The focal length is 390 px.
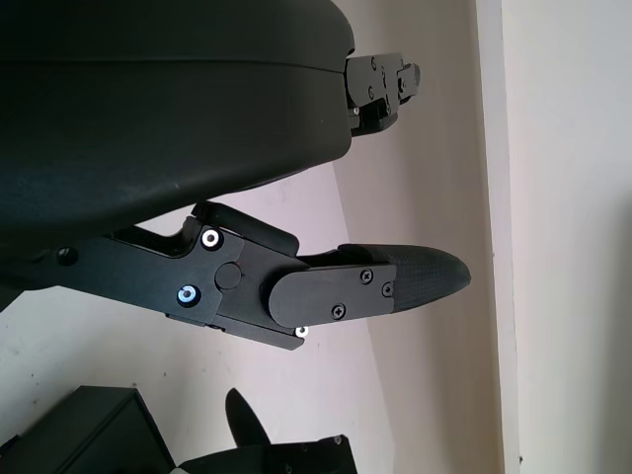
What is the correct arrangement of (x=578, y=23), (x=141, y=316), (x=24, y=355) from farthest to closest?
(x=578, y=23)
(x=141, y=316)
(x=24, y=355)

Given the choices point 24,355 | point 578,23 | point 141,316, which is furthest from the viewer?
point 578,23

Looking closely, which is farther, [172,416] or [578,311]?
[578,311]

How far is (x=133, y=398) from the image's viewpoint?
173 millimetres

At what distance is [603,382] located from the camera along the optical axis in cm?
59.2

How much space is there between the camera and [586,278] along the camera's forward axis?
0.527m

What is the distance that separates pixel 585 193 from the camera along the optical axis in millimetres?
479

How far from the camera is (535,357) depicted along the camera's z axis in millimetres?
604

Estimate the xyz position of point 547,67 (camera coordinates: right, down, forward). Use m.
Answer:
(0.261, -0.186, 0.432)

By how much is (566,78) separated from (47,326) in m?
0.526

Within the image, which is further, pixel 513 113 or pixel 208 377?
pixel 513 113

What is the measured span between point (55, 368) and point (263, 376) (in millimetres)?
191

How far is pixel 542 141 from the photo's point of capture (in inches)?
18.29

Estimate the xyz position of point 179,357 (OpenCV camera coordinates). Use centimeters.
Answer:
(-9.0, 8.3, 25.7)

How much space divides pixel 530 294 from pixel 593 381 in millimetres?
190

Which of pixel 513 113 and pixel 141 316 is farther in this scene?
pixel 513 113

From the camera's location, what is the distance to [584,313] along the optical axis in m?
0.550

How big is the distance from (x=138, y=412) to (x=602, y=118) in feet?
1.746

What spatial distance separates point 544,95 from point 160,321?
1.530 feet

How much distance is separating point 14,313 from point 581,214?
575mm

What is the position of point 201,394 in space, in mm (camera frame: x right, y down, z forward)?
(-80, 114, 273)

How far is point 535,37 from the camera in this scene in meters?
0.423

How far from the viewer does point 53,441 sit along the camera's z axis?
0.496ft
